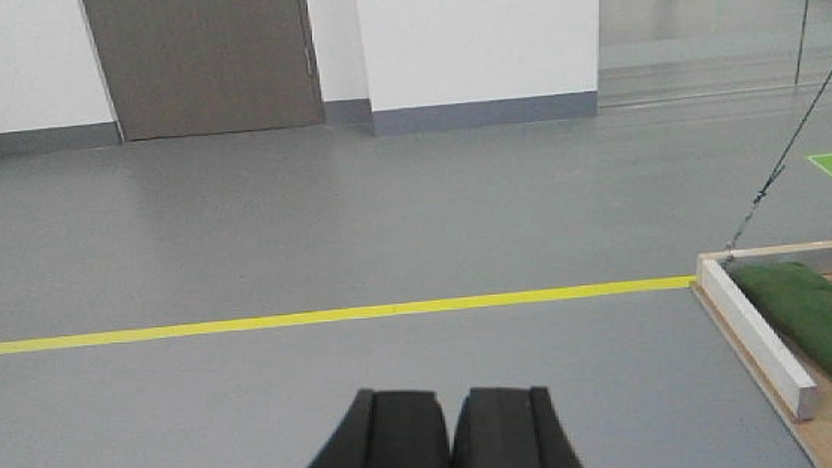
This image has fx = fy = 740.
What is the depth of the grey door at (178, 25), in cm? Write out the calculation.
Physical size ~ 89.8 cm
Endpoints: (92, 34), (306, 14)
Size in the image = sqrt((306 - 92)**2 + (34 - 14)**2) = 215 px
Distance from the camera = focal length * physical size / size in the image = 740 * 89.8 / 215 = 309.1 cm
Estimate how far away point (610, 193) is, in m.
2.372
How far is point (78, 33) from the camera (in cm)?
311.2
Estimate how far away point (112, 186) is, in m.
2.838
